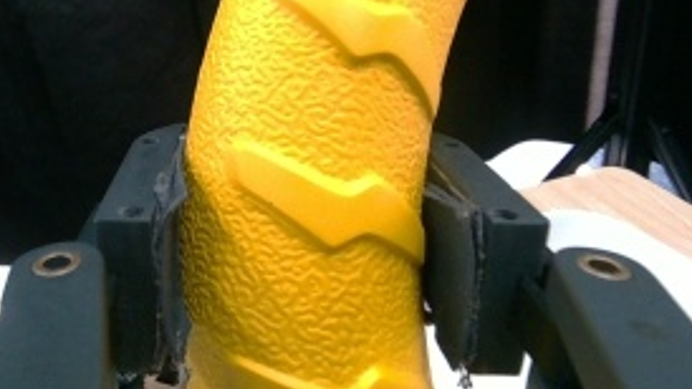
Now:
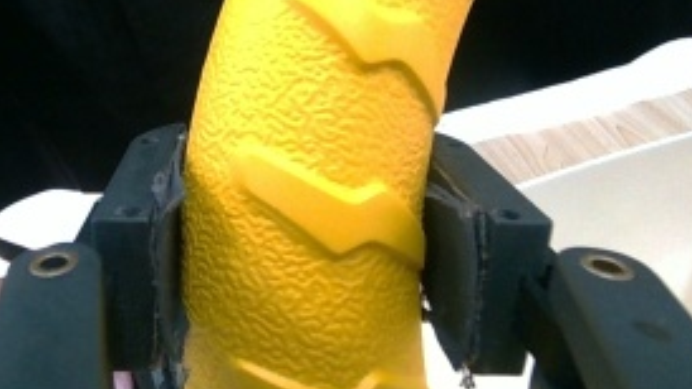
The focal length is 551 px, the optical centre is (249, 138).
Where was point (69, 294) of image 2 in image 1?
on the gripper
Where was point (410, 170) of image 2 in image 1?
moved
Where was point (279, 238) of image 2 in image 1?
moved
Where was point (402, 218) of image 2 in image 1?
moved
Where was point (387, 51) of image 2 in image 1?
moved
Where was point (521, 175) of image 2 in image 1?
hidden
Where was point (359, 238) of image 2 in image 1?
moved
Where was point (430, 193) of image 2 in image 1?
on the gripper
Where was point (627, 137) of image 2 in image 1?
hidden
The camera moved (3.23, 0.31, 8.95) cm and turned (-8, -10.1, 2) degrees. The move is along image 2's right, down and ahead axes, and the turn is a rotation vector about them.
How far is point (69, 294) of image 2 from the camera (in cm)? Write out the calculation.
Same point in image 1: it moves with the camera, so can't triangulate
Estimated depth ≈ 6.5 cm
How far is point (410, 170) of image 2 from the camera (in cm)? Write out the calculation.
Same point in image 1: it moved, so can't triangulate
Estimated depth ≈ 8.0 cm
